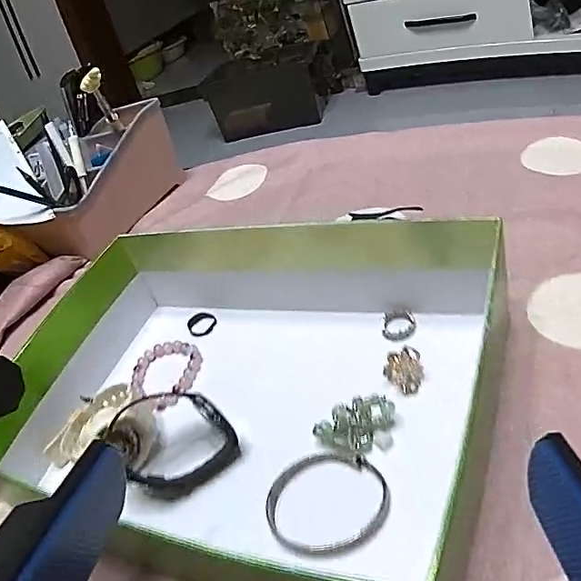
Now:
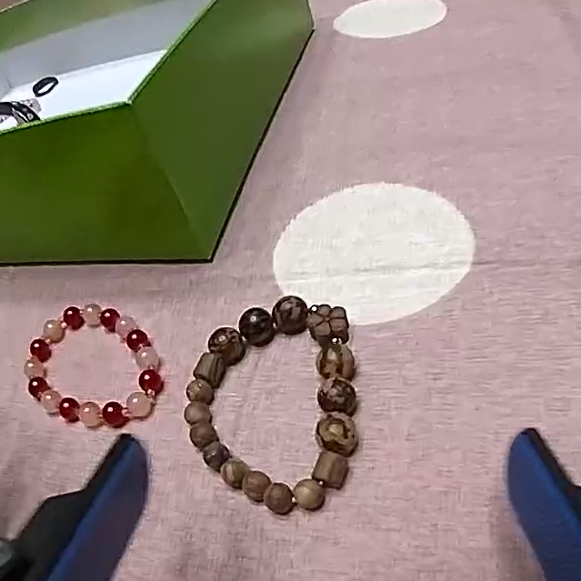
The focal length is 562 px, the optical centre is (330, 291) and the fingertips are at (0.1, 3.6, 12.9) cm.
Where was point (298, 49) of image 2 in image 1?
[501, 354]
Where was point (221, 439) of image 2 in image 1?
out of view
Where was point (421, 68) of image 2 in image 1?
out of view
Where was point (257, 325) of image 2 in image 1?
out of view
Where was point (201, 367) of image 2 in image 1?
out of view
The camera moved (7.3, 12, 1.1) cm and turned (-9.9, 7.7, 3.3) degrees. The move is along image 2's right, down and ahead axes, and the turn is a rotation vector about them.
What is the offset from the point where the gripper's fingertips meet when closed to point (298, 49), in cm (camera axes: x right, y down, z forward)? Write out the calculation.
Same point in image 1: (501, 354)
Lens distortion: too large to triangulate
Estimated depth ≈ 29.8 cm
Right of the camera ≈ -1.8 cm
Down from the camera ≈ -13.7 cm
Offset = (right, down, depth) - fingertips = (-1.8, -13.7, 29.8) - (0.1, 3.6, 12.9) = (-1.9, -17.3, 16.9) cm
Between the fingers? no
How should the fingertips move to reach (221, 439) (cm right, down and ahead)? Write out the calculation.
Same point in image 1: out of view, so can't triangulate
Estimated depth ≈ 16.2 cm
Right of the camera ≈ -3.3 cm
Down from the camera ≈ 4.4 cm
Offset = (right, down, depth) - fingertips = (-3.3, 4.4, 16.2) - (0.1, 3.6, 12.9) = (-3.4, 0.8, 3.3) cm
Between the fingers? no
